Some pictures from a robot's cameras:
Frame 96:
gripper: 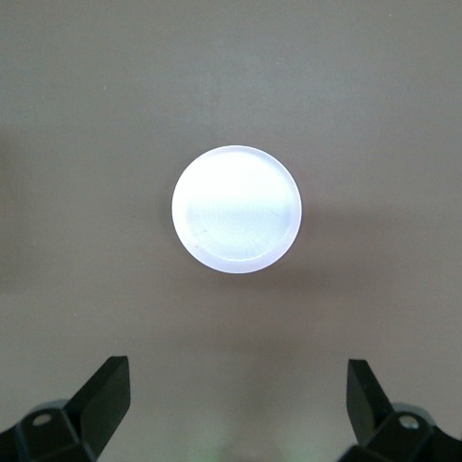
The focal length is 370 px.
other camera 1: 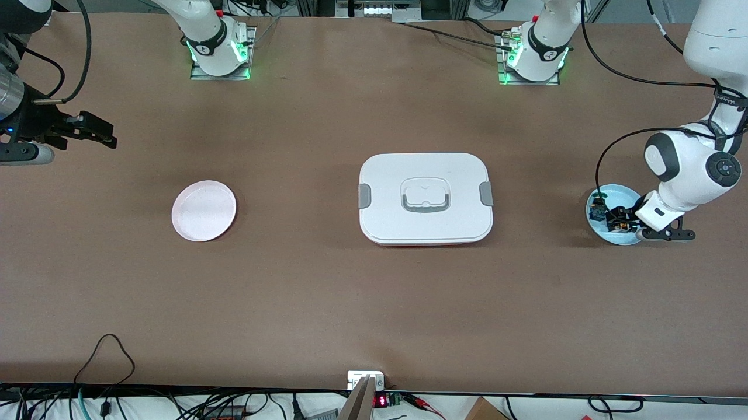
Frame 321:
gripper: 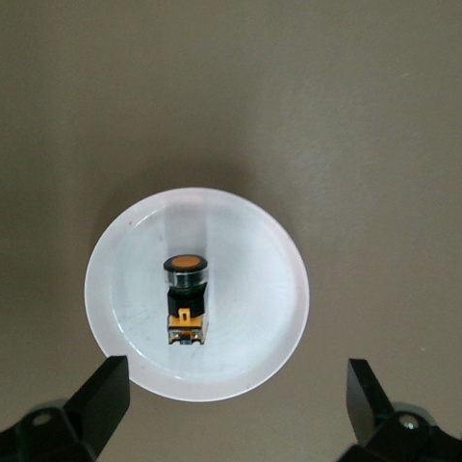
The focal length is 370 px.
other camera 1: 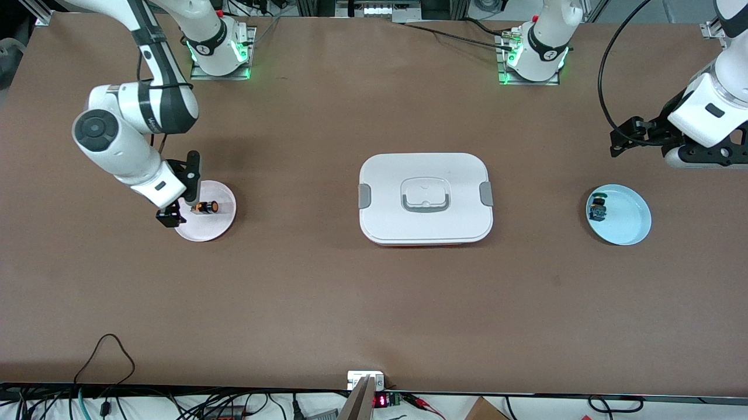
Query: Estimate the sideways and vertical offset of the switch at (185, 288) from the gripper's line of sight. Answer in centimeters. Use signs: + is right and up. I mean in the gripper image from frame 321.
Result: (-5.0, 0.3)
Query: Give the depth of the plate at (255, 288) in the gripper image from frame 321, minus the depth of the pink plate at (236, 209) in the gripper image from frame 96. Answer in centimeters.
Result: -22.6
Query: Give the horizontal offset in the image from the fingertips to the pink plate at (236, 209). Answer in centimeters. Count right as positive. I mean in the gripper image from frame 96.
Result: -2.9
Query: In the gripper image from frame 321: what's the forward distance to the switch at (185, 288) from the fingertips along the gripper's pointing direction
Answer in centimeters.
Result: 12.3
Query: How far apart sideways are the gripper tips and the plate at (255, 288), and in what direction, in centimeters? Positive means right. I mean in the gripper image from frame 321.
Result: 0.3
